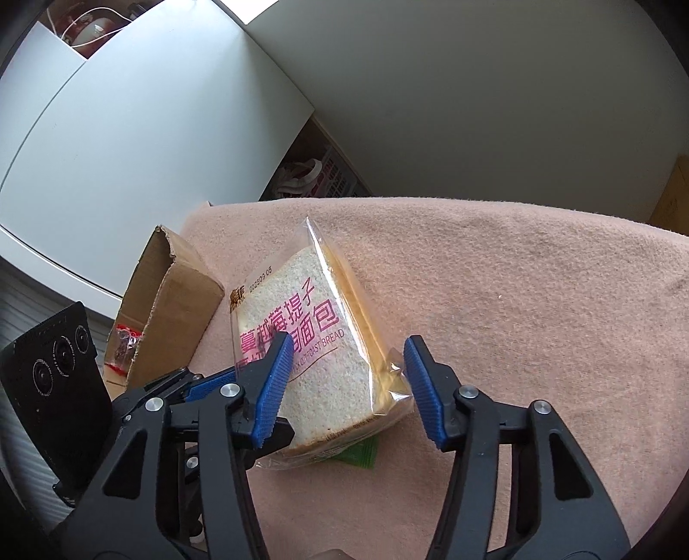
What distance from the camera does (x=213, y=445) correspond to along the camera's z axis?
2.02 inches

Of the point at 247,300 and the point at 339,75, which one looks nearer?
the point at 247,300

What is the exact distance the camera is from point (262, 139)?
53.0 cm

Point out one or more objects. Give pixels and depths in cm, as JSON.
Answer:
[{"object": "green packet", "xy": [360, 452], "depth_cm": 11.9}, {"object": "pack", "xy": [318, 344], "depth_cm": 11.5}]

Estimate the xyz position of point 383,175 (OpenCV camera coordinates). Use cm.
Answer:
(11.9, -30.5, 80.0)

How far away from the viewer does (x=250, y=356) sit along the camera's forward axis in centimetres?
13.5

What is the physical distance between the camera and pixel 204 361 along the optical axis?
0.218 meters

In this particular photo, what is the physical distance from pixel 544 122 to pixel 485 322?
0.546 meters

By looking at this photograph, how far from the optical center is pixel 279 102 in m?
0.536

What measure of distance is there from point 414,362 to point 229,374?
0.118 m

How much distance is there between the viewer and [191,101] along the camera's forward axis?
37.5cm

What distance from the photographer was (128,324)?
0.969ft

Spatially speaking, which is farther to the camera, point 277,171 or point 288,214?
point 277,171

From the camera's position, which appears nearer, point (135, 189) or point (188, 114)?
point (135, 189)

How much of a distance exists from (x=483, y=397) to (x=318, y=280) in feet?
0.293

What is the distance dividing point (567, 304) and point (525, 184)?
635 millimetres

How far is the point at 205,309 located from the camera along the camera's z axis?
22.9cm

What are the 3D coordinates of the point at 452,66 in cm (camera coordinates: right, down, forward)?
(20.7, -39.7, 36.7)
